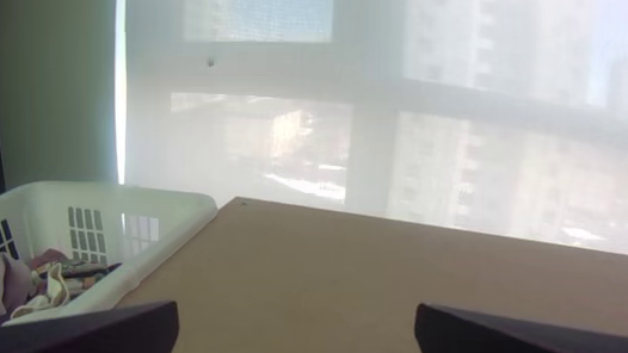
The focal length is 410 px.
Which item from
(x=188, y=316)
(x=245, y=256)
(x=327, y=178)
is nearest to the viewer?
(x=188, y=316)

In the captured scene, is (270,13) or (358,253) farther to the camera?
(270,13)

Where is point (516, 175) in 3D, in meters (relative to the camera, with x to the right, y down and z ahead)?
(0.387, -0.007, 0.722)

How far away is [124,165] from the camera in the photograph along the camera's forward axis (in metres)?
0.901

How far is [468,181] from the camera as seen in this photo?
0.748m

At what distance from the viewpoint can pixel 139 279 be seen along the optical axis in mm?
353

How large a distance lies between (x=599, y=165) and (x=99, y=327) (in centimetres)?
85.8

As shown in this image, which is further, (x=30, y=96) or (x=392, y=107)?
(x=30, y=96)

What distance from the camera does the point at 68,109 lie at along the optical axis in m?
0.903

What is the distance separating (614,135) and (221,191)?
822 millimetres

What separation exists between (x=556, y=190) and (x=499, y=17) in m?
0.345

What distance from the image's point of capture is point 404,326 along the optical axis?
32.3 cm

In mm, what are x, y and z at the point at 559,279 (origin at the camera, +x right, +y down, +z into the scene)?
(287, 114, 408)

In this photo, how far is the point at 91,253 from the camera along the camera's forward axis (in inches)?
24.77

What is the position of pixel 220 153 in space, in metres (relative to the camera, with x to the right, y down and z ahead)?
(-0.193, -0.049, 0.836)

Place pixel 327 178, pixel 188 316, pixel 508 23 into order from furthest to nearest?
pixel 327 178, pixel 508 23, pixel 188 316

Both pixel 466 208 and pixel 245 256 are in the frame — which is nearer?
pixel 245 256

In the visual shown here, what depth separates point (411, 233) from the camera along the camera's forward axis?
20.42 inches

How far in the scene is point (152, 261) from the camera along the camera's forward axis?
381 millimetres

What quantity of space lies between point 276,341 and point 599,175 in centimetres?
72.0

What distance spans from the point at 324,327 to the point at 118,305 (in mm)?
178

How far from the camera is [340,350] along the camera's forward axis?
29.2 cm

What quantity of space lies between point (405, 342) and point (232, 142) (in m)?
0.607
